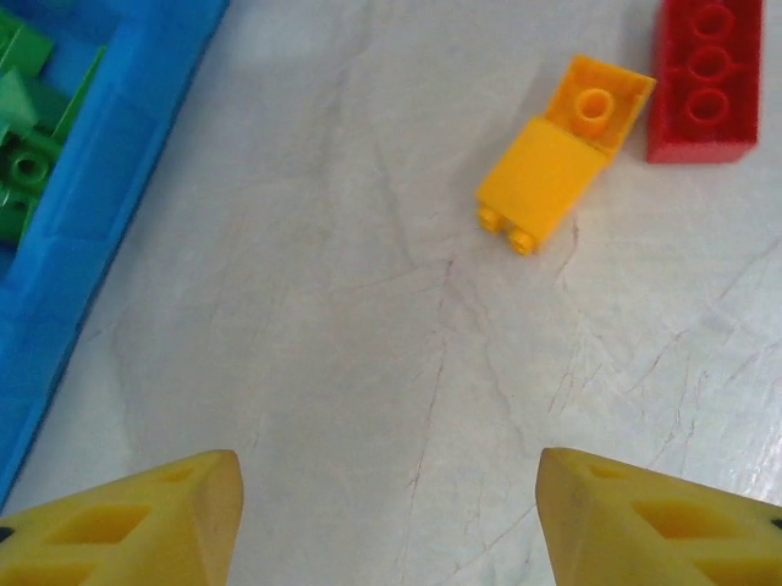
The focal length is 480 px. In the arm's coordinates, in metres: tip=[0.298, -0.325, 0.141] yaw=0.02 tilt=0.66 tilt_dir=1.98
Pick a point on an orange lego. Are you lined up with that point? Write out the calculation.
Orange lego: at (555, 166)
Spot straight below the gripper: (463, 415)
Gap right in the picture ≈ 0.041 m
Gap up in the picture ≈ 0.093 m
Picture right, in the arm's axes = (cos(yaw), sin(yaw)) = (cos(0.02), sin(0.02)) = (1.000, 0.020)
Picture up, in the arm's axes = (-sin(yaw), cos(yaw)) = (-0.020, 1.000)
Move = gap right × picture right + gap up × picture up = 0.041 × (1.000, 0.020) + 0.093 × (-0.020, 1.000) = (0.039, 0.094) m
Target = tip + move = (0.298, -0.325) + (0.039, 0.094) = (0.337, -0.231) m
Distance to move = √(0.039² + 0.094²) = 0.102 m
Lined up (within 0.02 m)? 0.102 ≥ 0.02, so no
